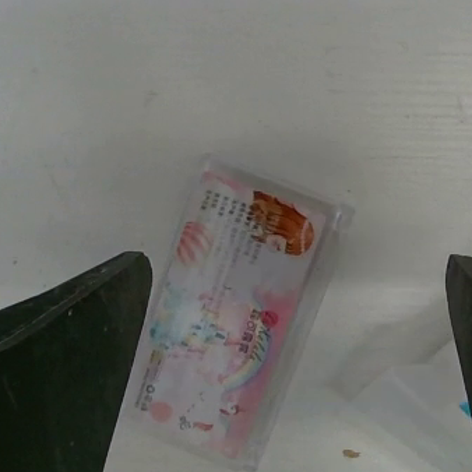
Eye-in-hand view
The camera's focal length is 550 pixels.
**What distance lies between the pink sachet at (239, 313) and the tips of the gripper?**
about 7.3 centimetres

